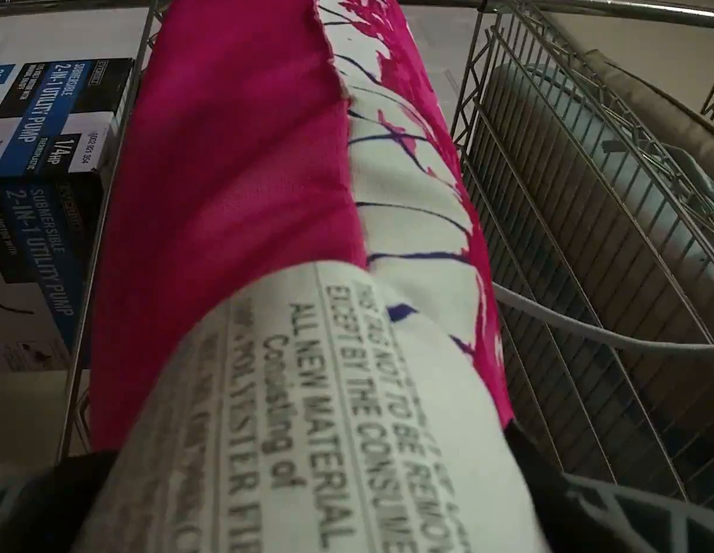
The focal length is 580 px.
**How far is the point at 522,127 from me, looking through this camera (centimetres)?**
Roughly 62.6 cm.

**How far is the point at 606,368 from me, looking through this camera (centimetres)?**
Roughly 49.1 cm.

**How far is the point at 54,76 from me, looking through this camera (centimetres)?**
Roughly 50.5 cm.

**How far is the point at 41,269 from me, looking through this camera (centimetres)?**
Roughly 45.6 cm.

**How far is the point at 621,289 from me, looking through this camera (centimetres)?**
Roughly 46.7 cm.

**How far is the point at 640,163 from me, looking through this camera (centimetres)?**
Roughly 40.7 cm.

